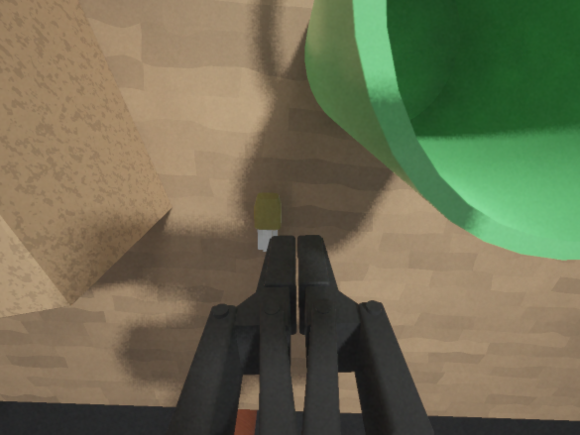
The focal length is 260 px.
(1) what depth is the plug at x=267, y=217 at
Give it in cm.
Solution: 14.5 centimeters
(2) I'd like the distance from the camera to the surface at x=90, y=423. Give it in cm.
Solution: 146.9 centimeters
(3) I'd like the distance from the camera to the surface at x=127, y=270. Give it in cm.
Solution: 17.8 centimeters
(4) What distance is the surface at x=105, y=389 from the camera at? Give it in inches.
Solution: 9.3 inches
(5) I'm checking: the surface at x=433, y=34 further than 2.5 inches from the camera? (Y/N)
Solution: Y
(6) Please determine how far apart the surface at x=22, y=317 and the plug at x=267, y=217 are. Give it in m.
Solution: 0.201 meters
